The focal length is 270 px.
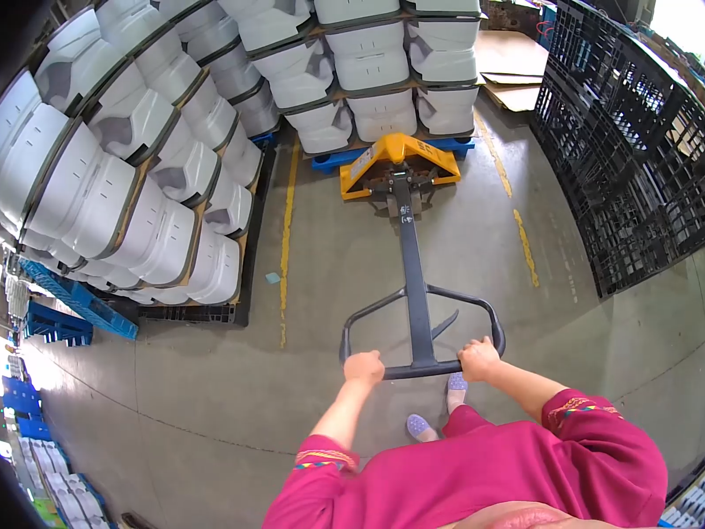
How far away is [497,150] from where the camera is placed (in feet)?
4.876

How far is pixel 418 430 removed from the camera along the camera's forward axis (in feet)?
3.327

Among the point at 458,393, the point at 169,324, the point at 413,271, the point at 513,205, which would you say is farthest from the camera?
the point at 169,324

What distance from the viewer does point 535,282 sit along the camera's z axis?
1.160 m

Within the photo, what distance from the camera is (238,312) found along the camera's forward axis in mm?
1393

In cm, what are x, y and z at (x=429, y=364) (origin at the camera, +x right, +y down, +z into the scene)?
(16.7, 22.4, 55.8)

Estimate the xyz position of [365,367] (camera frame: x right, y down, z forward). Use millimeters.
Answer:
(25, 221, 556)

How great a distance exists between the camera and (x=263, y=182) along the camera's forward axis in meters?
1.711

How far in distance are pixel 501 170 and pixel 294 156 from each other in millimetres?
1396

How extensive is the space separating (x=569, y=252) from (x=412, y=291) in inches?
45.22

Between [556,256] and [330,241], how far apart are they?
127.5 cm

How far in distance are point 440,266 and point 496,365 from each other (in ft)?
2.970

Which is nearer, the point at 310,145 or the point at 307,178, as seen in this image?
the point at 310,145

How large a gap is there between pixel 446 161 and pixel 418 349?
1103 millimetres

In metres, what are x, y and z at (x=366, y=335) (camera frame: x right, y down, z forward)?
(0.067, 0.347, 1.298)

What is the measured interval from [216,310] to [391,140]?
1360 millimetres

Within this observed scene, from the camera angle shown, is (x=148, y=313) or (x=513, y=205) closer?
(x=513, y=205)

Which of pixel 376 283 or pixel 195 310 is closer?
pixel 376 283

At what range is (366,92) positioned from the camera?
1.150m

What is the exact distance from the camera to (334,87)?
1.174 metres

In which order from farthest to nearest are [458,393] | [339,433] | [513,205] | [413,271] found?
[513,205] > [458,393] > [413,271] > [339,433]

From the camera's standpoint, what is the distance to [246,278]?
1477 millimetres

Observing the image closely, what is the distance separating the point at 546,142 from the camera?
1336 mm
